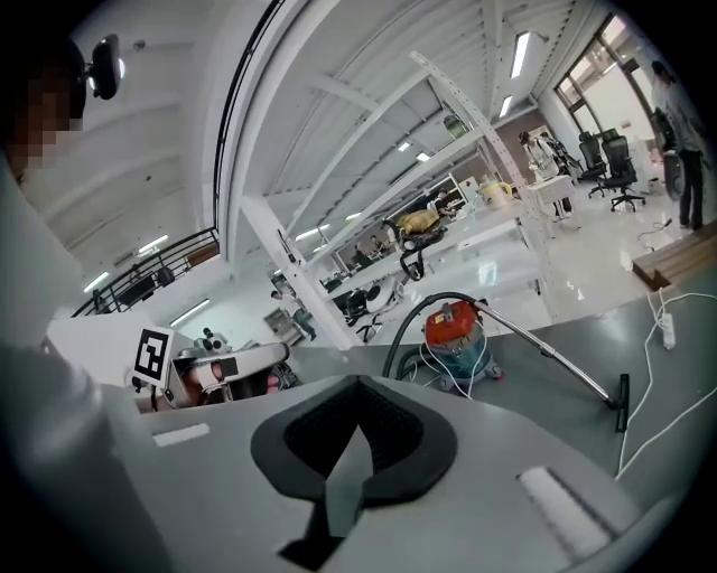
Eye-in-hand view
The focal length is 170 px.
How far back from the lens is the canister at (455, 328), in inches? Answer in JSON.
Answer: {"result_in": 29.1}
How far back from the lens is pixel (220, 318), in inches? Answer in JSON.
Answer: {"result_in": 152.3}
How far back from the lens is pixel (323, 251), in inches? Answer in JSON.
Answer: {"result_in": 60.5}
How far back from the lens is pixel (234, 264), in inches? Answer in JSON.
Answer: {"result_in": 132.2}
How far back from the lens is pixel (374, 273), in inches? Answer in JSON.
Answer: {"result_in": 54.2}
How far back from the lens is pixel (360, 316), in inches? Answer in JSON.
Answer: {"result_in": 74.7}
